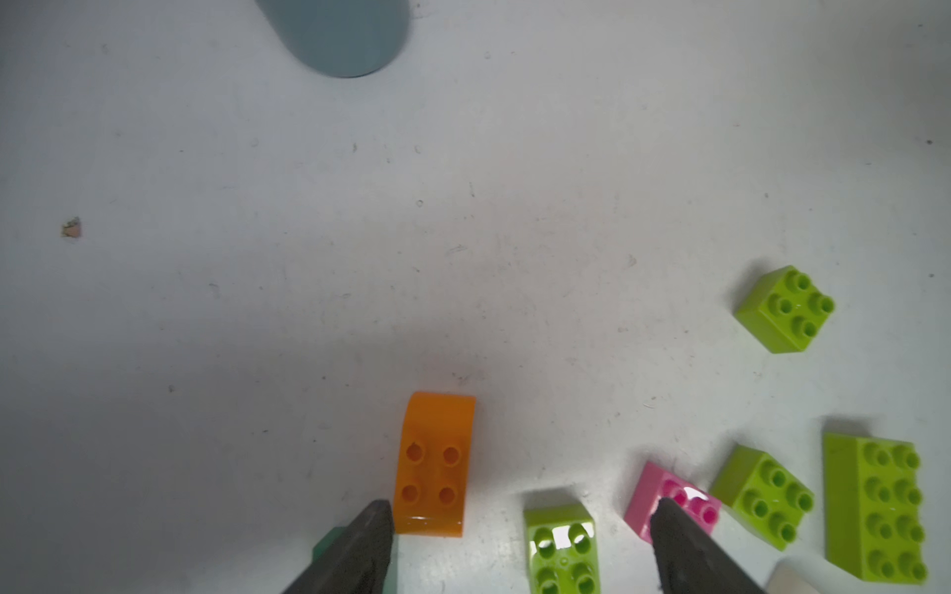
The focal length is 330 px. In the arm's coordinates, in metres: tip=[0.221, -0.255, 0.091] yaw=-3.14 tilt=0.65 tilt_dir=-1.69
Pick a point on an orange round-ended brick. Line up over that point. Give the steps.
Orange round-ended brick: at (436, 463)
Going straight down, the gripper lands at: (491, 452)
Error right in the image ~ -0.026 m
Error up in the image ~ -0.001 m
Image right, in the arm's axes = (cos(yaw), sin(yaw)) = (cos(-3.14), sin(-3.14)) = (-1.000, -0.002)
Image up, in the arm's axes = (-sin(yaw), cos(yaw)) = (0.002, -1.000)
Move = error right * image right + error up * image up = -0.026 * (-1.000, -0.002) + (-0.001) * (0.002, -1.000) = (0.026, 0.001) m
New position = tip + move = (0.221, -0.255) + (0.026, 0.001) = (0.247, -0.254) m
Length of the move = sqrt(0.026**2 + 0.001**2) = 0.026 m
Lined up before moving (within 0.02 m)? 0.026 >= 0.02, so no
